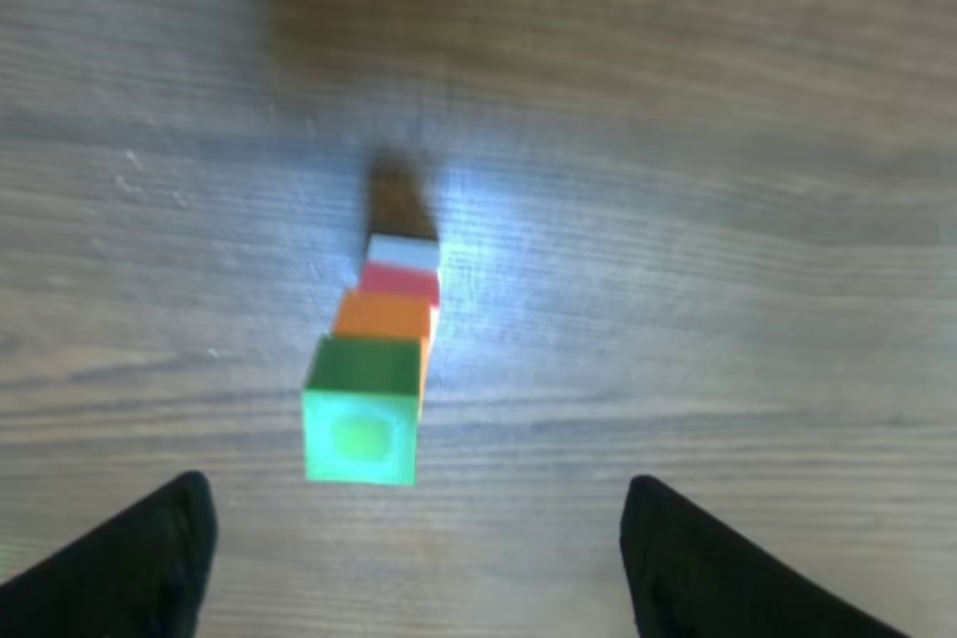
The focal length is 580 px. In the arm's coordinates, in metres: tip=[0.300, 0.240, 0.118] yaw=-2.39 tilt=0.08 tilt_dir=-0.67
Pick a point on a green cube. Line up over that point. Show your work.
Green cube: at (362, 383)
Spot straight below the gripper: (424, 372)
Offset right in the image ≈ -0.014 m
Offset up in the image ≈ 0.000 m
Image right, in the arm's axes = (cos(yaw), sin(yaw)) = (cos(-2.39), sin(-2.39)) = (-0.731, -0.683)
Image up, in the arm's axes = (-sin(yaw), cos(yaw)) = (0.683, -0.731)
Move = offset right · image right + offset up · image up = -0.014 · (-0.731, -0.683) + 0.000 · (0.683, -0.731) = (0.010, 0.010) m
Goal = tip + move = (0.300, 0.240) + (0.010, 0.010) = (0.310, 0.250) m
Distance to move = √(0.010² + 0.010²) = 0.014 m
Lined up already (within 0.02 m)? 0.014 < 0.02, so yes
